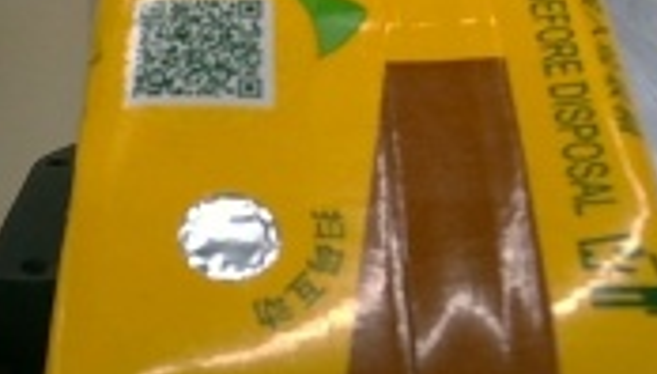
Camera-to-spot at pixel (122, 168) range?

Roughly 6.5 cm

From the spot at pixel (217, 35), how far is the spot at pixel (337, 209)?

Roughly 2.0 cm

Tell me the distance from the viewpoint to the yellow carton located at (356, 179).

Roughly 6.9 cm

